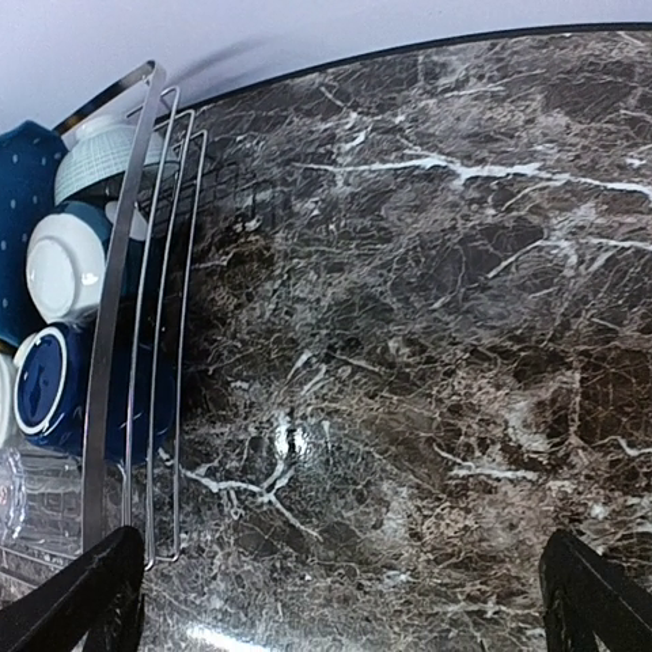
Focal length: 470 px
Suppose the arm on whichever side of the frame is closer handles the blue plate at (8, 190). Is that the right-side arm?
A: yes B: no
B
Is it false that the dark blue mug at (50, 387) sits right of the photo's centre?
A: yes B: no
A
